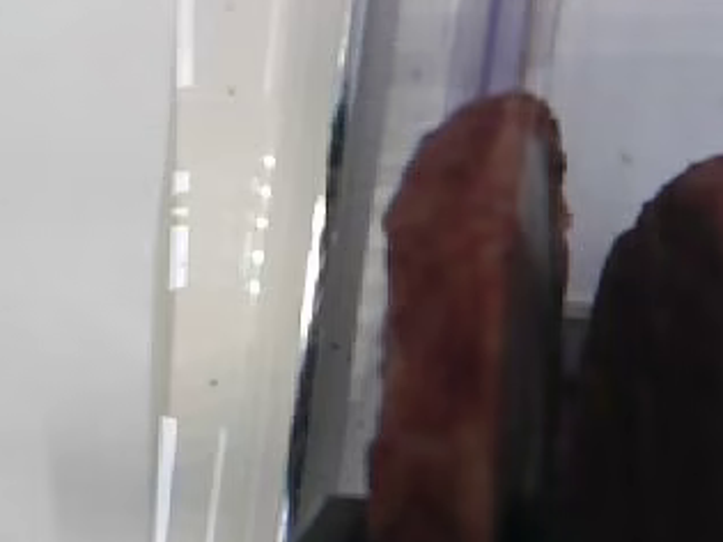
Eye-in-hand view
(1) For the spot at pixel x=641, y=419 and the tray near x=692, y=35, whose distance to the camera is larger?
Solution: tray near x=692, y=35
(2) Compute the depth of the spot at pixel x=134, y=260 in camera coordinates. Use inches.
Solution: 7.5
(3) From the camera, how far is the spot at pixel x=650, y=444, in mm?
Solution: 149
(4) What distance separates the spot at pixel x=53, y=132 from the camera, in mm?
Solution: 188
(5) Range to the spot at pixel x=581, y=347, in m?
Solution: 0.187
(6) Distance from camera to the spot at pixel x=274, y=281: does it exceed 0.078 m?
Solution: yes
